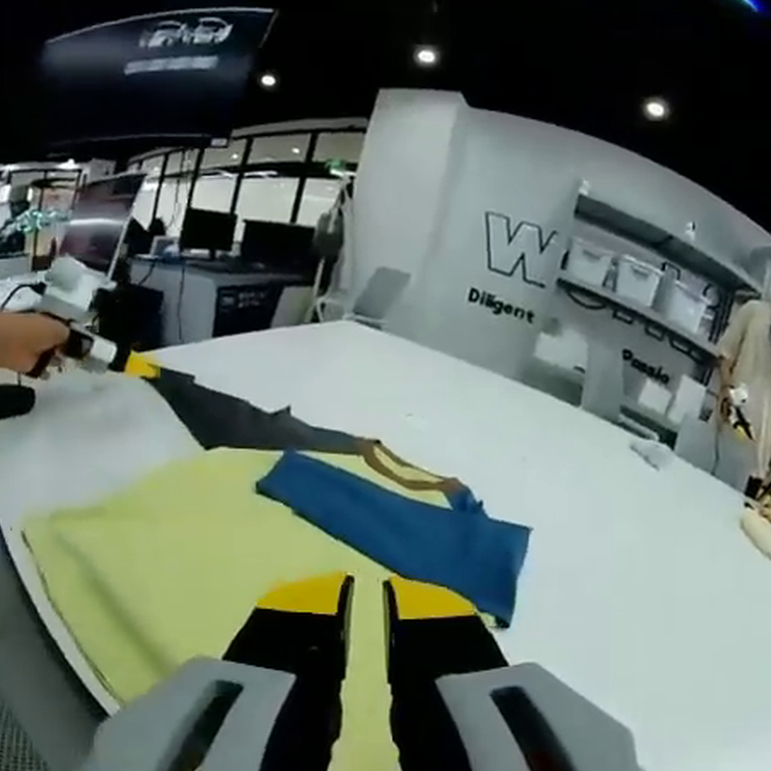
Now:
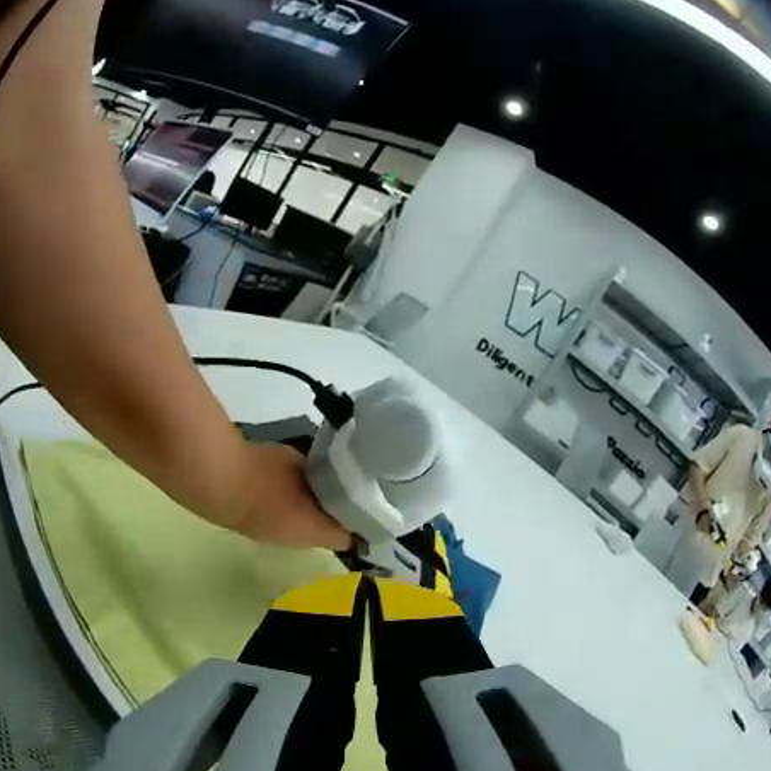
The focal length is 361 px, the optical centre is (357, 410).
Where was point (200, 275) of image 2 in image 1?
[178, 313]
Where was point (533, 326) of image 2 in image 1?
[516, 262]
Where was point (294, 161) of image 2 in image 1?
[237, 176]
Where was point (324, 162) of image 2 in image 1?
[267, 168]
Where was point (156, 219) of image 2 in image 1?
[102, 279]
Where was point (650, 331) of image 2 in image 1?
[632, 234]
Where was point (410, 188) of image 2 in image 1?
[355, 166]
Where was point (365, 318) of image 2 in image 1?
[351, 303]
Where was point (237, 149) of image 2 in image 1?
[179, 183]
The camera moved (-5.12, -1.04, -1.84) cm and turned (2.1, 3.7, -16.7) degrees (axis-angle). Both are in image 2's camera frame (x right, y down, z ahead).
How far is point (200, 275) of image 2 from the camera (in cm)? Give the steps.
Same point in image 1: (178, 313)
Lens distortion: too large to triangulate
Estimated depth ≈ 215.6 cm
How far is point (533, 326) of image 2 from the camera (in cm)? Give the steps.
Same point in image 1: (516, 262)
Lens distortion: too large to triangulate
Estimated depth ≈ 246.7 cm
